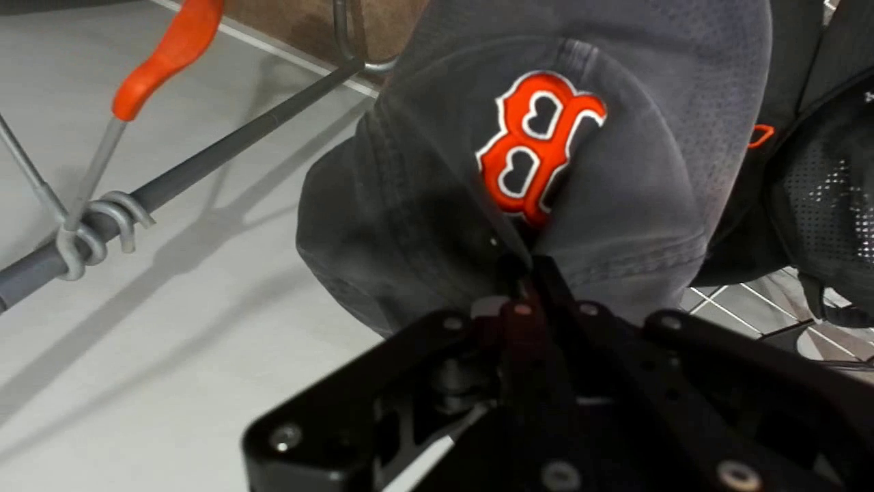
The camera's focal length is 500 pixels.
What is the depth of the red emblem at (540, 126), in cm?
17.5
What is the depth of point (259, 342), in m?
0.629
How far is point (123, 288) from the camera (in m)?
0.607
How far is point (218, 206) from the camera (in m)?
0.790
